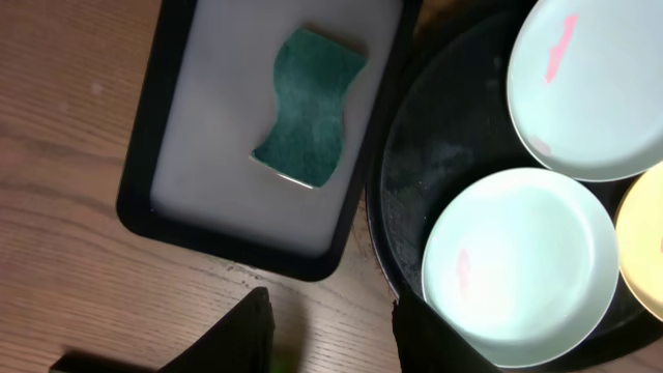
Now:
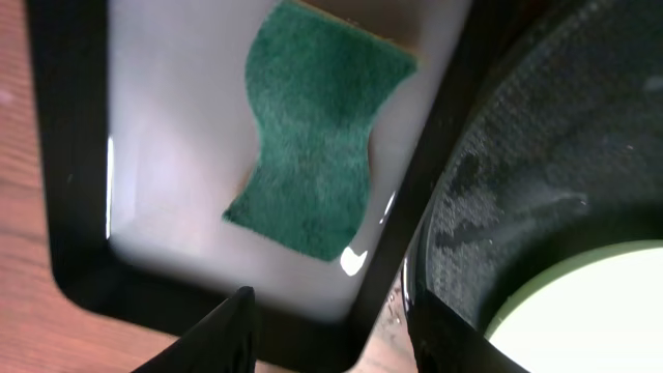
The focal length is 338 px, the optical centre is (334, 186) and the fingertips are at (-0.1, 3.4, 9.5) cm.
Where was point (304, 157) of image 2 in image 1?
[306, 112]
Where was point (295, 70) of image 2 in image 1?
[303, 63]
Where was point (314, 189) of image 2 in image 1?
[311, 133]
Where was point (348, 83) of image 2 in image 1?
[332, 71]
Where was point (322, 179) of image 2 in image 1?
[316, 127]
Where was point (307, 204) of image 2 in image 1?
[306, 143]
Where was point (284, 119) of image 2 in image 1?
[295, 91]
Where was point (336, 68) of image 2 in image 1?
[325, 63]
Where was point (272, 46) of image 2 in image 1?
[291, 50]
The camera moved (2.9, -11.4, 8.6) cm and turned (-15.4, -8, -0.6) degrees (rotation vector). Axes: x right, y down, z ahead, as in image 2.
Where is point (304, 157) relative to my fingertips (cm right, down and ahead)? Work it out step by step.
Same point in image 1: (306, 112)
Lens distortion: small
Corrected for the turn = (306, 112) rotated by (15.4, 8, 0.6) degrees = (354, 8)
Shift in y = 8 - 157 = -149 px
Pixels from centre = 8 - 186 = -178 px
Depth = (focal length * move down - pixels from centre * move ahead) / shift = (338 * (-11.4) - (-178) * 8.6) / (-149) = (-3853.2 - (-1530.8)) / (-149) = -2322.4 / (-149) = 15.6 cm
Right of the camera = (x - centre x) * depth / focal length = (304 - 334) * 15.6 / 338 = -1.4 cm
Down from the camera = (y - centre y) * depth / focal length = (157 - 186) * 15.6 / 338 = -1.3 cm
From the fingertips = (right, down, depth) - fingertips = (-1.4, -1.3, 15.6) - (-0.1, 3.4, 9.5) = (-1.3, -4.7, 6.1) cm
Between the fingers? no
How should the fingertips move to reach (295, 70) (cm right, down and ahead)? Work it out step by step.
Same point in image 1: (303, 63)
Lens distortion: small
Corrected for the turn = (303, 63) rotated by (15.4, 8, 0.6) degrees = (351, -54)
Shift in y = -54 - 70 = -124 px
Pixels from centre = -54 - 186 = -240 px
Depth = (focal length * move down - pixels from centre * move ahead) / shift = (338 * (-11.4) - (-240) * 8.6) / (-124) = (-3853.2 - (-2064)) / (-124) = -1789.2 / (-124) = 14.4 cm
Right of the camera = (x - centre x) * depth / focal length = (295 - 334) * 14.4 / 338 = -1.7 cm
Down from the camera = (y - centre y) * depth / focal length = (70 - 186) * 14.4 / 338 = -4.9 cm
From the fingertips = (right, down, depth) - fingertips = (-1.7, -4.9, 14.4) - (-0.1, 3.4, 9.5) = (-1.6, -8.3, 4.9) cm
Between the fingers? no
